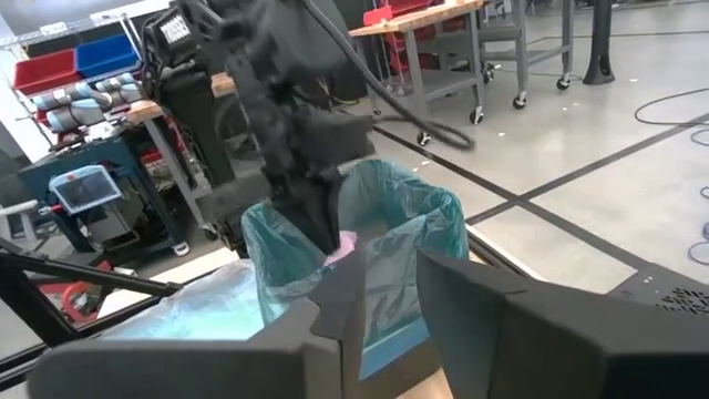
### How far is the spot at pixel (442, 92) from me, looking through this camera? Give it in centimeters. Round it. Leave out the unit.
327

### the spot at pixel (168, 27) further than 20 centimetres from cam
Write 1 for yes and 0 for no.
1

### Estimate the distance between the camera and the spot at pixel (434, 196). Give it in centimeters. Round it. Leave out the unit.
39

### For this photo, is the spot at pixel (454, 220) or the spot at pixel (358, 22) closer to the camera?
spot at pixel (454, 220)

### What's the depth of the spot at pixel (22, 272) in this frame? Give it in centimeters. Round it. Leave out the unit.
58

